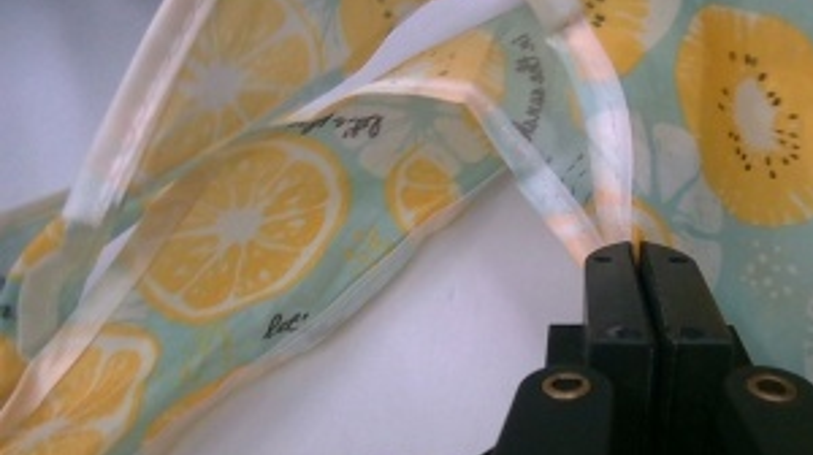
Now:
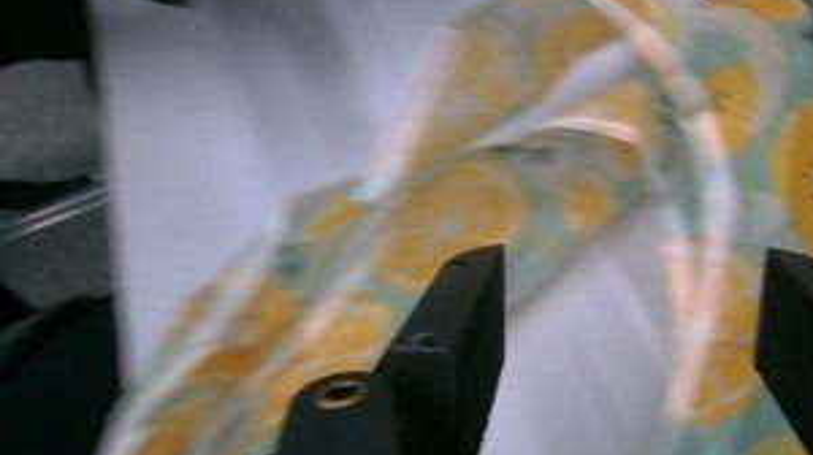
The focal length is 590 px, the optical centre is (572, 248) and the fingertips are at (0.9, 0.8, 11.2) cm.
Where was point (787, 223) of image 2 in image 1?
[700, 170]
